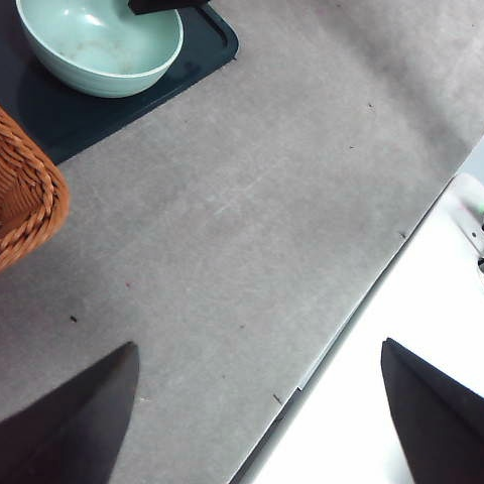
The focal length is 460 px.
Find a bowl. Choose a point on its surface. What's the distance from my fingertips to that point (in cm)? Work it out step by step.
Where the fingertips would meet: at (265, 352), depth ≈ 12.3 cm
Bowl: at (107, 50), depth ≈ 40.3 cm
Forward = object depth − fingertip depth = 40.3 − 12.3 = 28.0 cm
Right of the fingertips ≈ -13.6 cm
Down from the fingertips ≈ -19.8 cm
Total distance = √(forward² + right² + down²) = √(28.0² + (-13.6)² + (-19.8)²) = 36.9 cm
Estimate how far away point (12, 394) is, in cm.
28.2
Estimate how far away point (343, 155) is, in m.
0.48
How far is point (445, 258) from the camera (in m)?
0.48
